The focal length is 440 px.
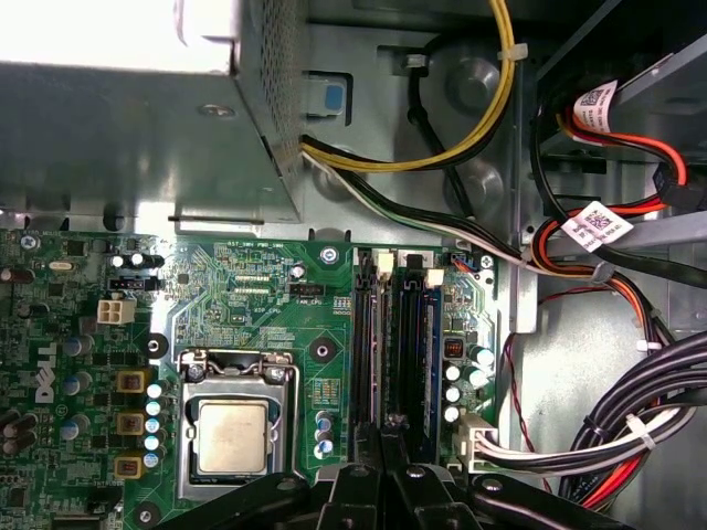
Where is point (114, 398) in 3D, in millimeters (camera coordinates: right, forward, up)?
(-105, 191, -56)

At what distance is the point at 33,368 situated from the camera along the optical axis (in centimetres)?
19.1

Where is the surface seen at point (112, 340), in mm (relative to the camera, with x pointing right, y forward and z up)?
(-107, 193, -31)

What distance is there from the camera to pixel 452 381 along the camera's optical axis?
0.629ft

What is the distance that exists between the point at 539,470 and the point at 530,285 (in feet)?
0.279

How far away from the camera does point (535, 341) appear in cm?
22.0

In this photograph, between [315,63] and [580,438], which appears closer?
[580,438]

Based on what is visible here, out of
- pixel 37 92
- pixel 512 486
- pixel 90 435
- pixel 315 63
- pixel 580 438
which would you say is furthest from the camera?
pixel 315 63

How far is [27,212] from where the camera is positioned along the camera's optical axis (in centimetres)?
19.7

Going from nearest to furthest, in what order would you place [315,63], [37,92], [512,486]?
[37,92] < [512,486] < [315,63]

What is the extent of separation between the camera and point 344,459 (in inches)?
7.70

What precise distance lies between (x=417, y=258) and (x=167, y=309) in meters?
0.113

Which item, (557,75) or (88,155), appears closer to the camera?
(88,155)

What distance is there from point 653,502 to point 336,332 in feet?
0.621

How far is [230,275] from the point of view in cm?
19.7

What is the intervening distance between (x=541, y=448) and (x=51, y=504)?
23.0 centimetres

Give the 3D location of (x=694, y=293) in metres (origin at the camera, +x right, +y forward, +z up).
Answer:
(0.128, 0.162, -0.008)

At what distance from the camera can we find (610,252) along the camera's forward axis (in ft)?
0.458

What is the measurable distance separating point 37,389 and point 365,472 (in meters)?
0.167

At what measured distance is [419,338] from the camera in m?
0.186

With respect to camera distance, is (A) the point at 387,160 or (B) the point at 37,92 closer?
(B) the point at 37,92

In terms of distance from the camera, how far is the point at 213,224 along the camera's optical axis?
20.1cm

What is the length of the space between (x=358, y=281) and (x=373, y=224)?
0.103 ft
